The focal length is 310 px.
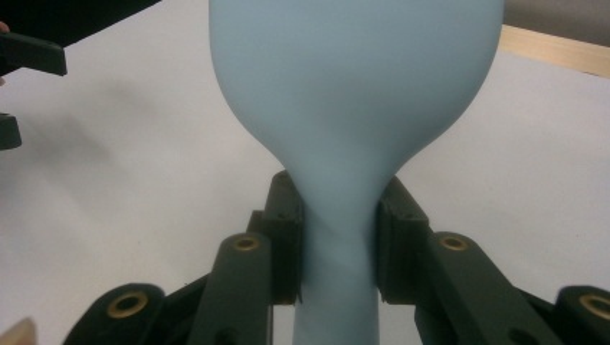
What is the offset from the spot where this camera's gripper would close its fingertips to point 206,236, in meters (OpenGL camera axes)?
(-0.077, -0.038, -0.106)

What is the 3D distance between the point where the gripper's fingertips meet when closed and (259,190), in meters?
0.13

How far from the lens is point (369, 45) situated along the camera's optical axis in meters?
0.06

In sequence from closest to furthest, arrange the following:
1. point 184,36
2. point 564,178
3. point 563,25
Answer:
point 564,178
point 184,36
point 563,25

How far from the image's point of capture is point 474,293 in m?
0.05

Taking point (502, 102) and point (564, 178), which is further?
point (502, 102)

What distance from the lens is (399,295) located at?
74mm

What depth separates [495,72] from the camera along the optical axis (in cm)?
29.8

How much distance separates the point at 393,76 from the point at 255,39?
0.03m

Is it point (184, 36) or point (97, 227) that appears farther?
point (184, 36)

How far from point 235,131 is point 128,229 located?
116mm

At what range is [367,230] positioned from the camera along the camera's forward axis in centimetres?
8.0

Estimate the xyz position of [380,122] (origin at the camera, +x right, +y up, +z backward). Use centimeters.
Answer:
(1.6, 1.0, -6.6)

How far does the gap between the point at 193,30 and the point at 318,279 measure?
0.41 m

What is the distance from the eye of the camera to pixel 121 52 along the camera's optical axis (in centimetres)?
38.5

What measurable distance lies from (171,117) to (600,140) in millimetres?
361

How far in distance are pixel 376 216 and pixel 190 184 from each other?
19.9 cm

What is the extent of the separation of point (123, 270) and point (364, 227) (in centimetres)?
19.5

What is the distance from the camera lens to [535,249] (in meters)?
0.19

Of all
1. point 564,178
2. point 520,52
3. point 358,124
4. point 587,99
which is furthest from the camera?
point 520,52

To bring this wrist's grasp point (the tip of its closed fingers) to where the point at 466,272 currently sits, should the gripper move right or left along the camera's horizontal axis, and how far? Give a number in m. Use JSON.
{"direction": "right", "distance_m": 0.022}

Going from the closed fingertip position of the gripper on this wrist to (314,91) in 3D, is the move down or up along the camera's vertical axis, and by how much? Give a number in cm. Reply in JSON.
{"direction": "up", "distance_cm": 2.3}

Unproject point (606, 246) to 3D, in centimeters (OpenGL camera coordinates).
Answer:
(18.2, -4.5, -18.8)

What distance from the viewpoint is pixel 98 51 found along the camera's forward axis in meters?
0.39

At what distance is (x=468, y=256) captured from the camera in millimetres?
65

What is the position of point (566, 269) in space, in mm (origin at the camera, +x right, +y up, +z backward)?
(154, -57, -182)
